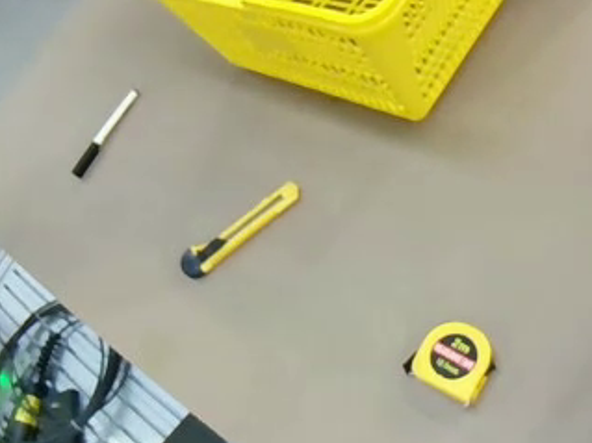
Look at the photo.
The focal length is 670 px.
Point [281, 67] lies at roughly 27.9 in from the camera.
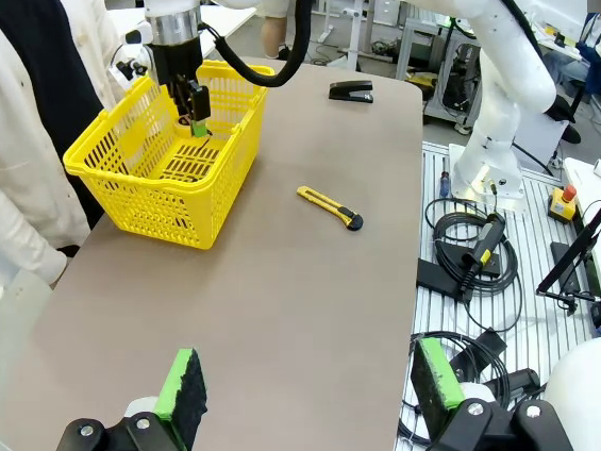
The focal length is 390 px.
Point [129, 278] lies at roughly 23.6 in from the camera.
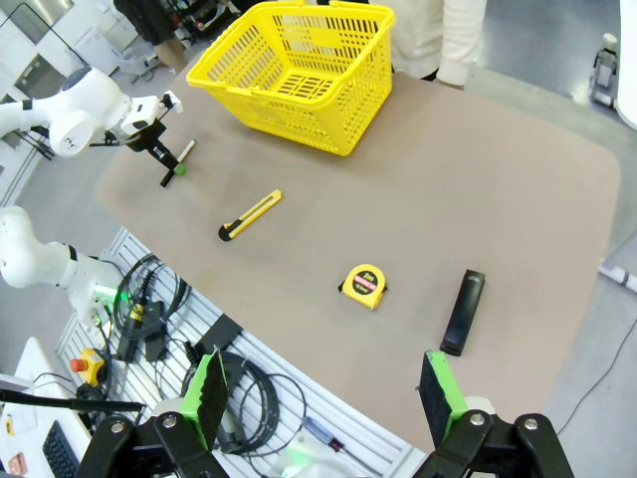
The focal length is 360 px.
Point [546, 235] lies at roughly 19.2 in from the camera.
